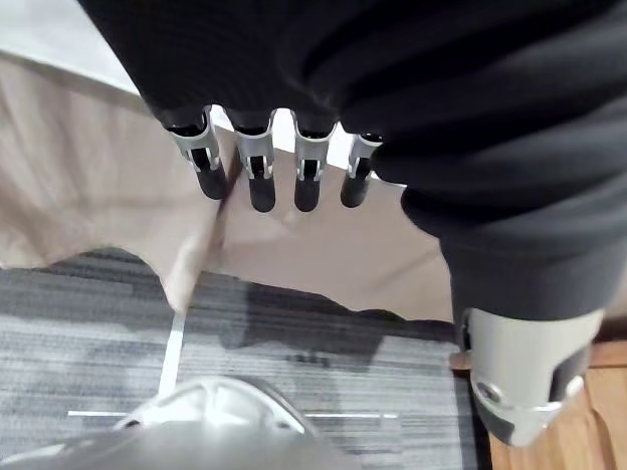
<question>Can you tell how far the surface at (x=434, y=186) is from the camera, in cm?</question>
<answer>The surface at (x=434, y=186) sits about 6 centimetres away.</answer>
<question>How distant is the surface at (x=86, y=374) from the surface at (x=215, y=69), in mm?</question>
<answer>Just about 746 millimetres.</answer>
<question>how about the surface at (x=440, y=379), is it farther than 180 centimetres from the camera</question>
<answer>no</answer>
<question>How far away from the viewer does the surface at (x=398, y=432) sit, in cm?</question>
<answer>Maybe 77 centimetres.</answer>
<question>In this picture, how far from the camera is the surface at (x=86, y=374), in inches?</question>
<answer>Maybe 24 inches.</answer>
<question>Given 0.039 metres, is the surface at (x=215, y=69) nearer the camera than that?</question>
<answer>no</answer>
